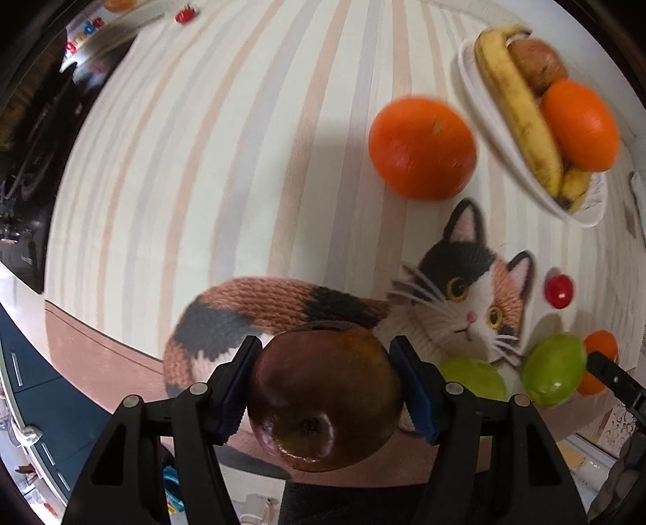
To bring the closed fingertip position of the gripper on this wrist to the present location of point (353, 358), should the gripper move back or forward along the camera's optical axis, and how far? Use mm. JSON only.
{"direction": "back", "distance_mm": 49}

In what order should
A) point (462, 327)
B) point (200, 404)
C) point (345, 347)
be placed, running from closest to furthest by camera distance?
point (200, 404), point (345, 347), point (462, 327)

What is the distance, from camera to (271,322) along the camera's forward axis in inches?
5.75

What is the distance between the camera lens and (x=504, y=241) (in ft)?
0.479

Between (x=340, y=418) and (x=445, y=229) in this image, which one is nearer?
(x=340, y=418)

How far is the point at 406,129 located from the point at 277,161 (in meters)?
0.085

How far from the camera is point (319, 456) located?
0.069m

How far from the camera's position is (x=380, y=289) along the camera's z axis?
146 millimetres

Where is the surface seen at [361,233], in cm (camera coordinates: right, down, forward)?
(2.2, -2.4, 14.7)

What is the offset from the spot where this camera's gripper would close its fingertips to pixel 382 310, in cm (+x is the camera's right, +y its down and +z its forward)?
(3.5, -1.3, 1.5)

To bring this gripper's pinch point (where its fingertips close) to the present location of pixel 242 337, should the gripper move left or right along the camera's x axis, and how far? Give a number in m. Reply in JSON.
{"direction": "left", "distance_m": 0.052}

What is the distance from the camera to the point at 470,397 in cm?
6.4

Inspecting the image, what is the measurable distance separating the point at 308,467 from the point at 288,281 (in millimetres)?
102

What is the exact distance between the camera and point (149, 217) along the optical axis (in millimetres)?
148

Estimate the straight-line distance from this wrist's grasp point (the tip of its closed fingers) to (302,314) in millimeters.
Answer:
23

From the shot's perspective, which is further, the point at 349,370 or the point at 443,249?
the point at 443,249

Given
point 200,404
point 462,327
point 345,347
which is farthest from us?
point 462,327

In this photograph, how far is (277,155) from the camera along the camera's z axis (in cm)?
14.8

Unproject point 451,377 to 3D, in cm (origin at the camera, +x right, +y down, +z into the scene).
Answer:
(7.4, 6.1, 12.2)

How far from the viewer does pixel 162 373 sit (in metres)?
0.146

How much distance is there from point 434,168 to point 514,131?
118 millimetres

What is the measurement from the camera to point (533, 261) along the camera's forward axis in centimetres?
14.5

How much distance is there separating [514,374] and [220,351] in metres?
0.223

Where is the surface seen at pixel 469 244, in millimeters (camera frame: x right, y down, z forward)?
(98, -20, 146)

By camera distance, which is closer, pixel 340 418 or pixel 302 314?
pixel 340 418

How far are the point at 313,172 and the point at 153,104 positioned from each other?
0.595ft

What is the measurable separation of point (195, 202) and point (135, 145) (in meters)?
0.103
